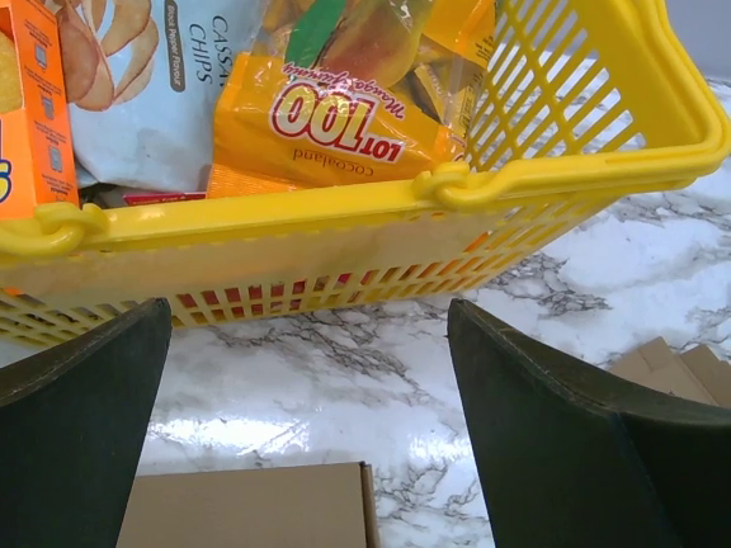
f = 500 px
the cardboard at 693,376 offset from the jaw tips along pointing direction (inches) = 4
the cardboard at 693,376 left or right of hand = right
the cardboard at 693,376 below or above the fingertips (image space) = below
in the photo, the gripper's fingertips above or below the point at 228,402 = above
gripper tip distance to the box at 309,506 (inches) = 9
